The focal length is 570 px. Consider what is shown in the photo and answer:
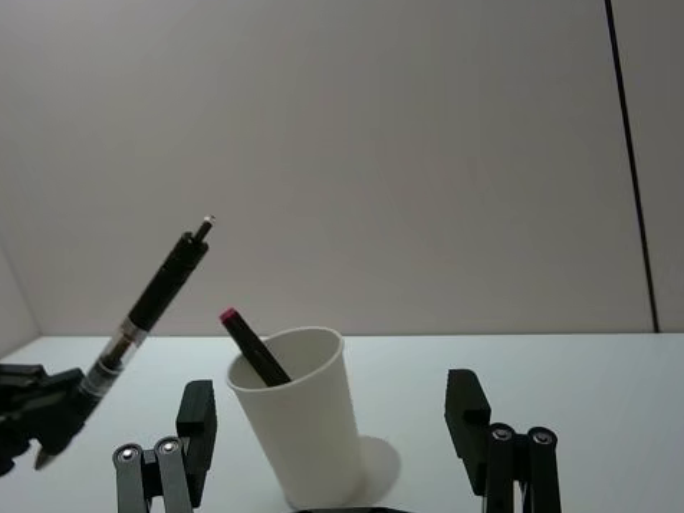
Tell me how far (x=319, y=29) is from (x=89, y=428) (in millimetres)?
502

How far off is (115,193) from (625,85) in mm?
618

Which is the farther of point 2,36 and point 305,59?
point 2,36

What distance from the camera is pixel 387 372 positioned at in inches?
22.89

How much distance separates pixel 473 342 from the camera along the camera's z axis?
590 mm

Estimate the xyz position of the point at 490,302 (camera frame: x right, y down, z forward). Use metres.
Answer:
(0.151, 0.046, 0.587)

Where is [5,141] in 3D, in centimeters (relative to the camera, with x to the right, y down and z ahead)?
(-50.2, -17.1, 80.7)

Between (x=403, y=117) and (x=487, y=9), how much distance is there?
0.400ft

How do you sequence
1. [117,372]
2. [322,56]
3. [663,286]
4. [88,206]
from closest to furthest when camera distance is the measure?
1. [117,372]
2. [663,286]
3. [322,56]
4. [88,206]

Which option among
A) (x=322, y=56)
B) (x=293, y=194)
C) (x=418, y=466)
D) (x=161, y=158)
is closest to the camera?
(x=418, y=466)

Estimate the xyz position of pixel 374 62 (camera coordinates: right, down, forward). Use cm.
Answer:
(3.1, -18.6, 53.4)

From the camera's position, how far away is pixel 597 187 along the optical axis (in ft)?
1.625

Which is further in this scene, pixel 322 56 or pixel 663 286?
pixel 322 56

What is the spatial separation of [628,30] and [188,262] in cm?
39.7

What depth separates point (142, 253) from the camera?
78.4cm

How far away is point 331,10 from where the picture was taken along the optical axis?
0.530 meters

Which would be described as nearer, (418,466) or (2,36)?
(418,466)

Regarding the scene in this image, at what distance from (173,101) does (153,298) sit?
0.486 meters

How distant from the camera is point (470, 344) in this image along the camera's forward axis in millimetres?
592

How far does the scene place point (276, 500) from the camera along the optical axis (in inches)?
17.44

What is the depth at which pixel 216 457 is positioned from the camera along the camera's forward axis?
51.9 centimetres

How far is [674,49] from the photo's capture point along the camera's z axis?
42.9 centimetres

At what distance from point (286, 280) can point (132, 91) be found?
299 millimetres
